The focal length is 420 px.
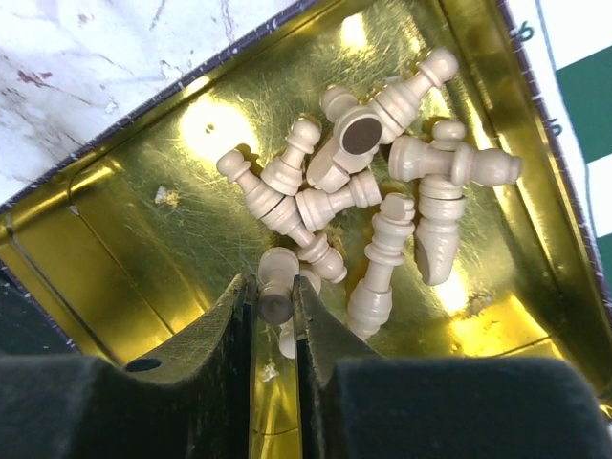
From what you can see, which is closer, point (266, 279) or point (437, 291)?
point (266, 279)

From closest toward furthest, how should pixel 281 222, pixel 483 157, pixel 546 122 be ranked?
pixel 546 122 → pixel 483 157 → pixel 281 222

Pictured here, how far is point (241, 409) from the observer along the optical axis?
9.1 cm

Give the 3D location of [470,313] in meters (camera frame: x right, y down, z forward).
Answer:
(0.075, 0.038, 0.192)

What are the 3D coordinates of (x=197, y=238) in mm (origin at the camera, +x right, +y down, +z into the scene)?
(-49, 4, 185)

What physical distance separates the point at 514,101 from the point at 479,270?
0.08m

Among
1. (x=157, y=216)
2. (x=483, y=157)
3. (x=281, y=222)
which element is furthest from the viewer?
(x=157, y=216)

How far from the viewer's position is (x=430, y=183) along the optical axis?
0.15 meters

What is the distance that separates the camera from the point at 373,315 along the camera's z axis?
0.17 meters

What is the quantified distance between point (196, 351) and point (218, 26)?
125 mm

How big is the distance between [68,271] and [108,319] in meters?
0.03

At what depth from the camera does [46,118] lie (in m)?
0.17

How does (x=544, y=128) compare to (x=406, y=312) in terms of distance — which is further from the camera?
(x=406, y=312)

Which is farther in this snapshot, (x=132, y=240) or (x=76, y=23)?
(x=132, y=240)

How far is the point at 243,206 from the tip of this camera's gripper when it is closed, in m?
0.04

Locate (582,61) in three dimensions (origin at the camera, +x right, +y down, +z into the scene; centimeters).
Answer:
(9.9, -6.0, 15.2)

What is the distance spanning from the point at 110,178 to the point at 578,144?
190 mm

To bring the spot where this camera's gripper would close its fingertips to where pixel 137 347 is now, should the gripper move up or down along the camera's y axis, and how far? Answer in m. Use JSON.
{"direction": "down", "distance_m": 0.031}

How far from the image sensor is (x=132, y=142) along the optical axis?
169 mm

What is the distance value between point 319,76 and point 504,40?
6.7 centimetres

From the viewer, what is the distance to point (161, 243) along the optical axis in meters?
0.19

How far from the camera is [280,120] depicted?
6.45 inches

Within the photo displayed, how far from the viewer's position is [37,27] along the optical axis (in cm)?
15.6

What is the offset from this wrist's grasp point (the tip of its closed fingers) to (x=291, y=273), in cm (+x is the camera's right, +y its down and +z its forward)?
(0.5, -0.3, 1.0)

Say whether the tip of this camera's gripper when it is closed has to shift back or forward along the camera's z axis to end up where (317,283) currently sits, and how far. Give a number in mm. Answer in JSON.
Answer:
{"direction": "forward", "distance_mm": 28}

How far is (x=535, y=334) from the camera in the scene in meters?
0.19

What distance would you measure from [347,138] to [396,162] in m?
0.02
